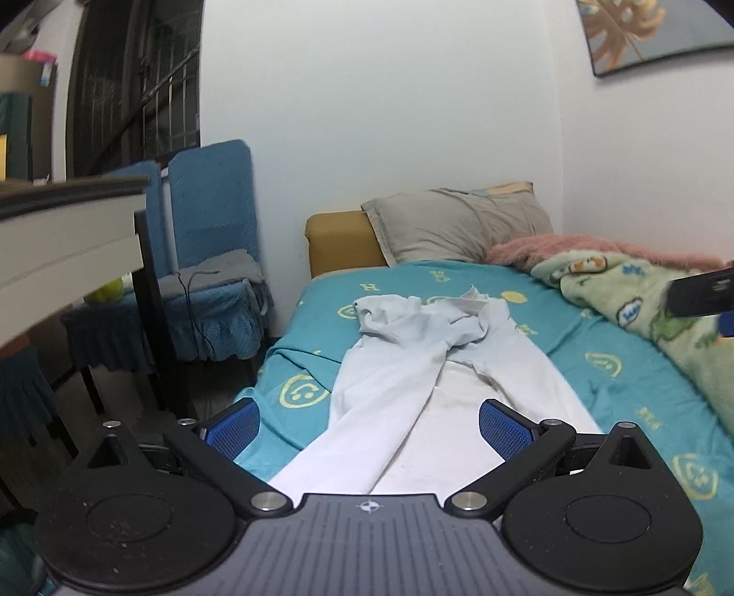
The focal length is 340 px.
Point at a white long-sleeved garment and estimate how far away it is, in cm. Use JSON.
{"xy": [413, 385], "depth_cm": 42.4}
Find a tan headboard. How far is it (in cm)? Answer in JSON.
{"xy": [344, 242], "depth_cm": 114.9}
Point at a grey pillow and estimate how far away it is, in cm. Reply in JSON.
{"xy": [458, 225], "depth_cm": 107.5}
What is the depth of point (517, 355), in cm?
47.1
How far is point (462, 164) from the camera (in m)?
1.208
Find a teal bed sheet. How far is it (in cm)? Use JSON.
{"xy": [610, 339], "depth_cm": 56.4}
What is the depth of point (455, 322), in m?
0.613
